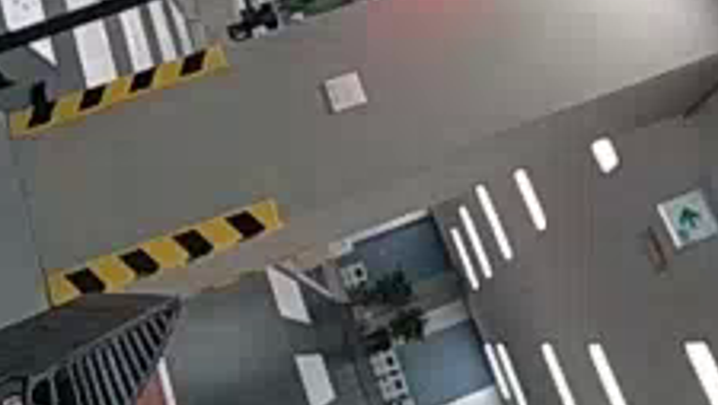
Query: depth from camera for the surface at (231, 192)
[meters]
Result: 2.43 m
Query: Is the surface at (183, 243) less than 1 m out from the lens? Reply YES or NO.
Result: NO
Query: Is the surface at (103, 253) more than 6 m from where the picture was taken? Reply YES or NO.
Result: NO
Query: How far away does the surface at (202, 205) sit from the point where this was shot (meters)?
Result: 2.43 m
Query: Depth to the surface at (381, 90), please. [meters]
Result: 2.47 m
